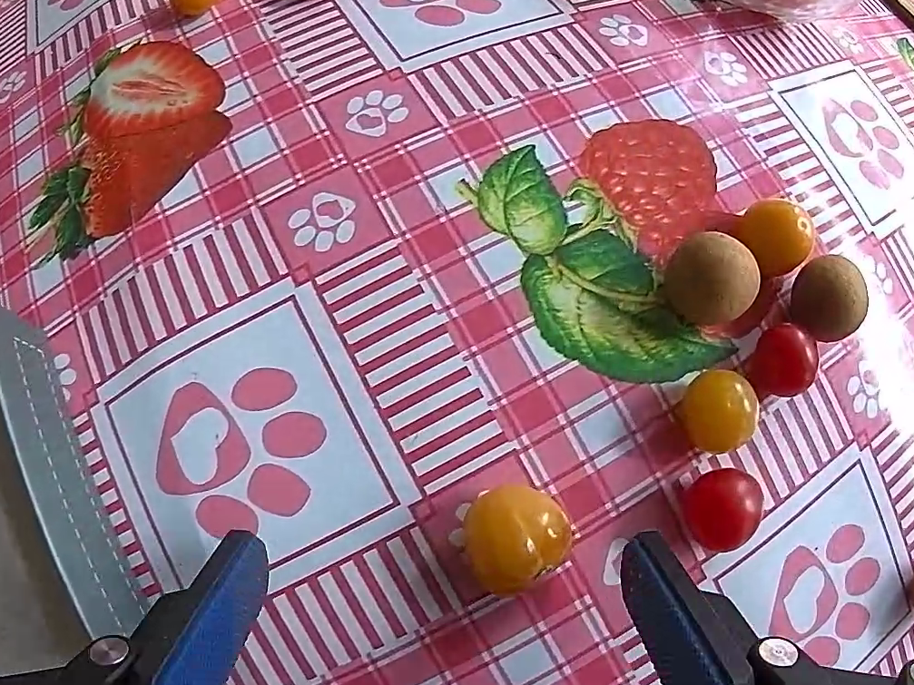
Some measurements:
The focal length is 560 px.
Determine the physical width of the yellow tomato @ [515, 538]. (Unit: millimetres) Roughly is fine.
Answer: Approximately 24 mm.
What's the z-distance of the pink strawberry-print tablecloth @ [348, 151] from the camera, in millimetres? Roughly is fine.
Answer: I'd say 155 mm.
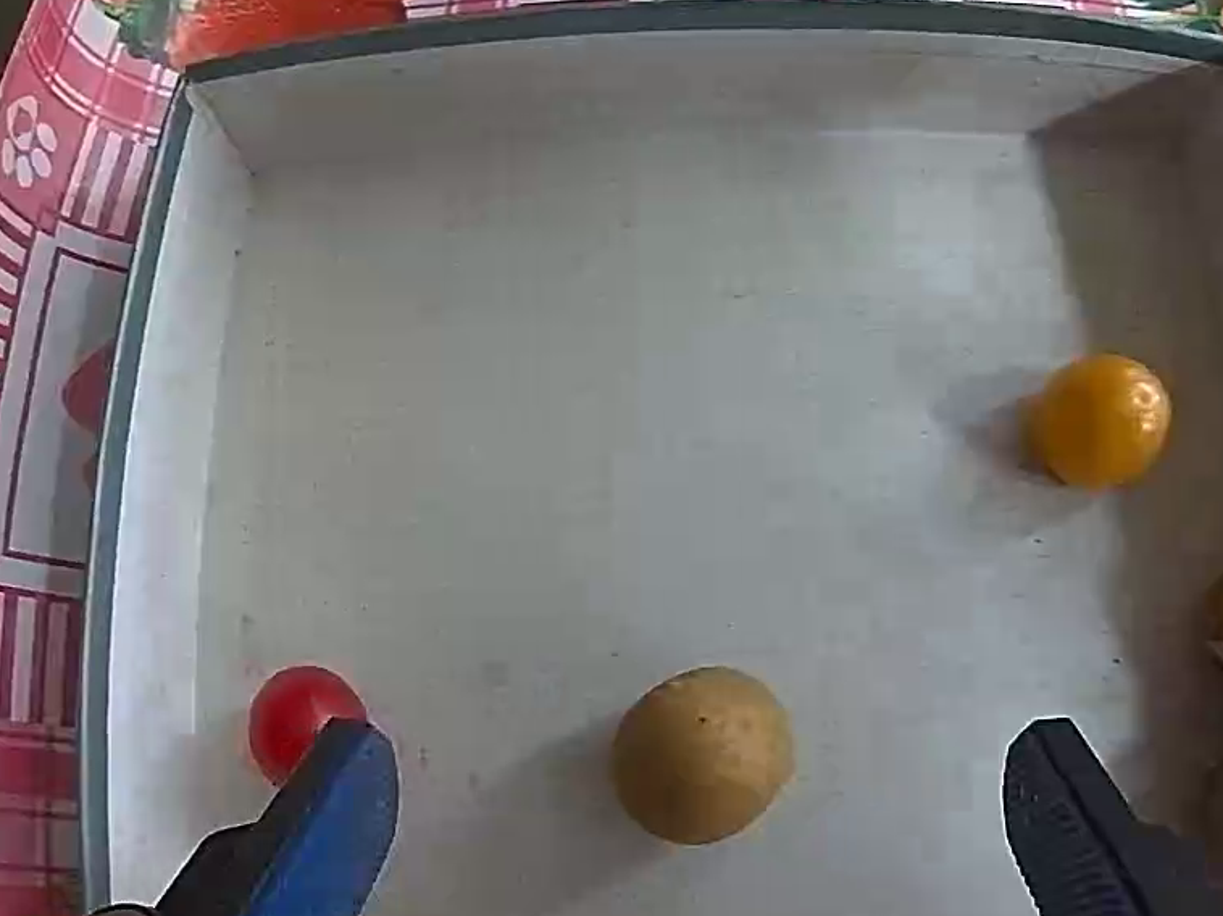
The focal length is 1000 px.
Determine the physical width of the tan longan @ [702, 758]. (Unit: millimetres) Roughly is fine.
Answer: Approximately 28 mm.
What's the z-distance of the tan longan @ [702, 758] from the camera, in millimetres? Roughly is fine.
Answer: I'd say 138 mm.
